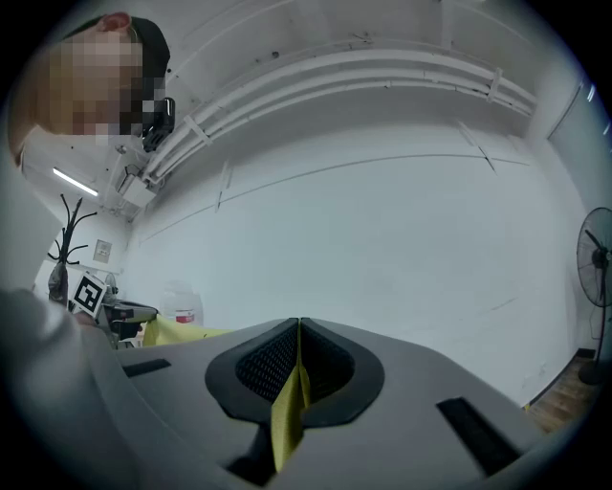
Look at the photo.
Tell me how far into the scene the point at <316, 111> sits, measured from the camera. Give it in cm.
127.5 cm.
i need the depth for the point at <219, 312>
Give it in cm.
It's about 88.1 cm away.
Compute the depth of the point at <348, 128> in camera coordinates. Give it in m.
That's 1.041 m.
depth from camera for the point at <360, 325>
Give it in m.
0.624 m from the camera.
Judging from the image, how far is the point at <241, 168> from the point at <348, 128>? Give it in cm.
The distance is about 108.9 cm.
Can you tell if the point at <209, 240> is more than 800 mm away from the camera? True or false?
true
